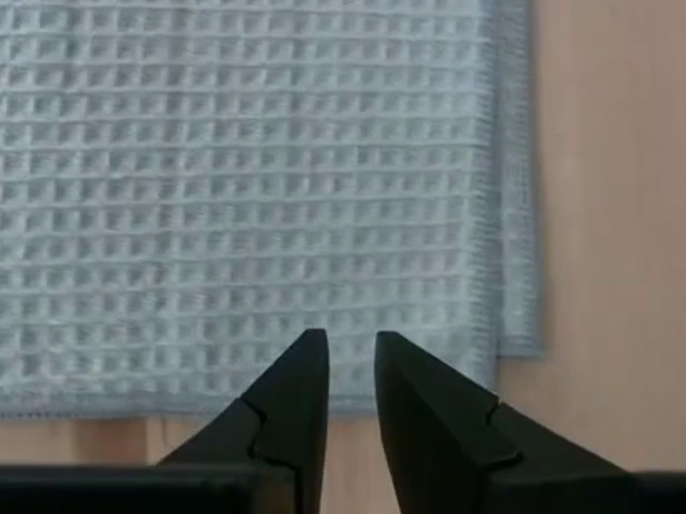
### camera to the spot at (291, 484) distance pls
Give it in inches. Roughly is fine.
2 inches

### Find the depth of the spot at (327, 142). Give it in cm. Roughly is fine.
17 centimeters

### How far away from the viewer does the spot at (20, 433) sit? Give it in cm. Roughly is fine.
14 centimeters

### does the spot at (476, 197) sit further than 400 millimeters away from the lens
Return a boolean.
false

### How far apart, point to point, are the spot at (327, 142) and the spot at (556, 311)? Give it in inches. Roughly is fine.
4 inches

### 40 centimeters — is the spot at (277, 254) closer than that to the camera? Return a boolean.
true

